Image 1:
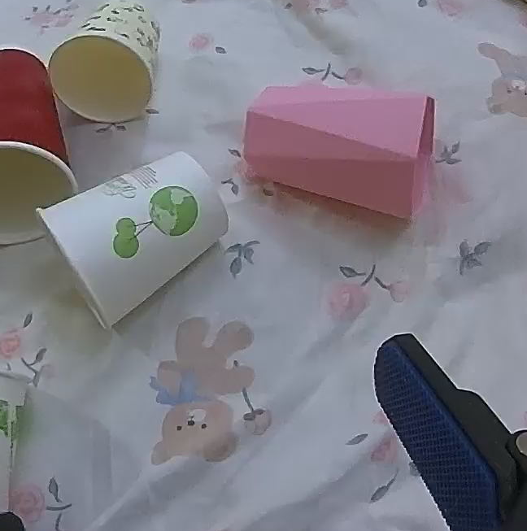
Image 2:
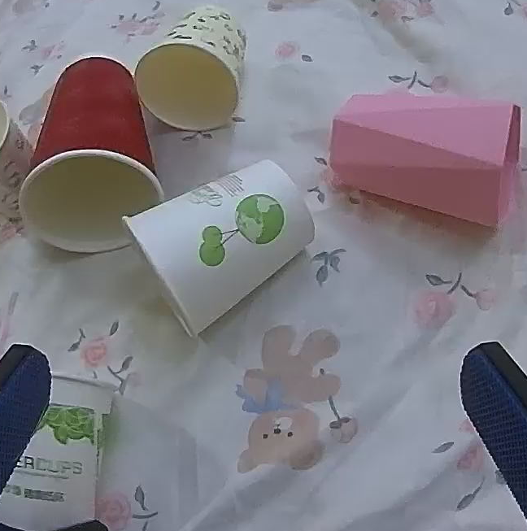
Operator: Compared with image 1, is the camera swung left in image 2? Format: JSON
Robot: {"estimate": "yes"}
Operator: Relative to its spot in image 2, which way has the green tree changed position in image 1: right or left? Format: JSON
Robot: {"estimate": "left"}
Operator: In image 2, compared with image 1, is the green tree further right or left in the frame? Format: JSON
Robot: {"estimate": "right"}
